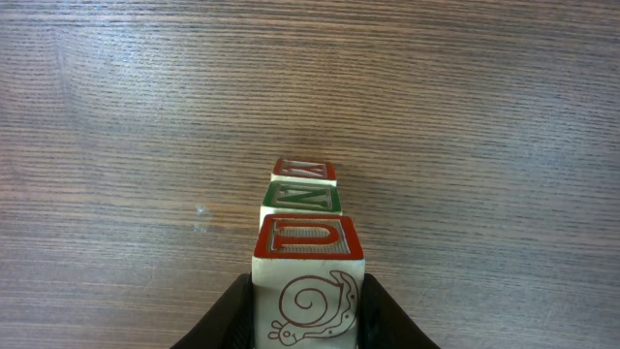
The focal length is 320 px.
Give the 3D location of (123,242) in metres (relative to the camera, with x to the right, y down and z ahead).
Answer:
(-0.110, 0.042, 0.187)

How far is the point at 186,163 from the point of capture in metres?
0.17

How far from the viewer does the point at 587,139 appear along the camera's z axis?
16.7cm

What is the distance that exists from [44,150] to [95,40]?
0.225 ft

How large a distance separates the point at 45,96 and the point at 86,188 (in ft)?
0.17

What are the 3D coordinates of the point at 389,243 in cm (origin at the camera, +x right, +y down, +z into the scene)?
(4.9, 4.2, 18.6)

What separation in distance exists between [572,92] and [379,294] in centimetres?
16.0

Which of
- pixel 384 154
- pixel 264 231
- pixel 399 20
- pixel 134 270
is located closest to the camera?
pixel 264 231

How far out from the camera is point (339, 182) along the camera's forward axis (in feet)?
0.57

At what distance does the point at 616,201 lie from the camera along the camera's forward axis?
17.7cm

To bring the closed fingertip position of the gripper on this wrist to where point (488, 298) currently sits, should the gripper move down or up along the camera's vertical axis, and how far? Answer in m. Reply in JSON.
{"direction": "down", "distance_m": 0.044}

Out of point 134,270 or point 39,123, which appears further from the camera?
point 134,270

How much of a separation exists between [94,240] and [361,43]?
0.620 ft

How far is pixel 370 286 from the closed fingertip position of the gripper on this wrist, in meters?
0.02

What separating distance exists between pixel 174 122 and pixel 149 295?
0.11 meters

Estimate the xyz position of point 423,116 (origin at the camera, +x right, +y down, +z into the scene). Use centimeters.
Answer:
(6.1, -3.0, 16.3)

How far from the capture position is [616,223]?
0.18 m

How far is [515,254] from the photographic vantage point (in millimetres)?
188

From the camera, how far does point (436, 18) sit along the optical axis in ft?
0.49

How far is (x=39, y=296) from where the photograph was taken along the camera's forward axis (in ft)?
0.66

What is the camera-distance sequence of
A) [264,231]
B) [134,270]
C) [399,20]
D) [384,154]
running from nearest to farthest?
[264,231]
[399,20]
[384,154]
[134,270]

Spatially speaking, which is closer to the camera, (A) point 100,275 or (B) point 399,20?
(B) point 399,20

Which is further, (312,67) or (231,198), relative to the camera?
(231,198)

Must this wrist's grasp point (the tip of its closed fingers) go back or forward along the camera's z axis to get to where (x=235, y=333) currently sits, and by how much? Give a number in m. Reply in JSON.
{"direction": "back", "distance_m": 0.025}

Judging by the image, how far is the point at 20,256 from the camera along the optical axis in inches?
7.51

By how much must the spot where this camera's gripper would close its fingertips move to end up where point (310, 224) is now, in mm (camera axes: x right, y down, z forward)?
(1, -19, 4)
